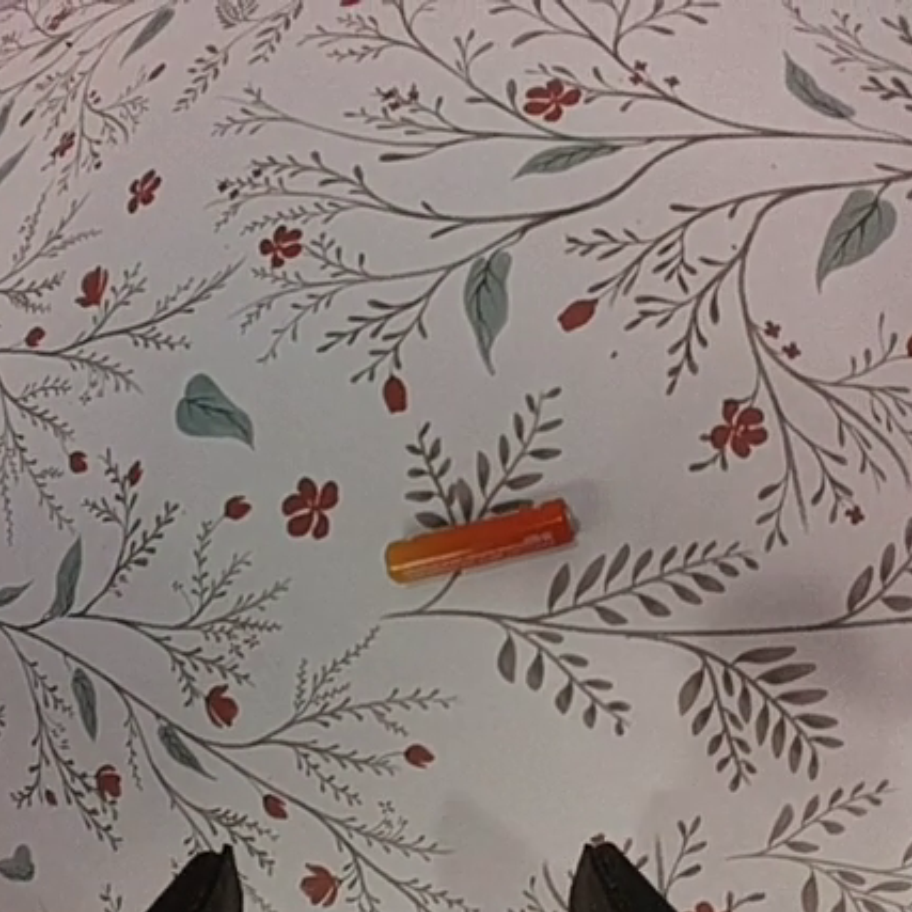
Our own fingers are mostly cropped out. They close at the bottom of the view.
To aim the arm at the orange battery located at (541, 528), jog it 0.03 m to the right and 0.02 m up.
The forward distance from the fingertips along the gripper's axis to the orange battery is 0.08 m.
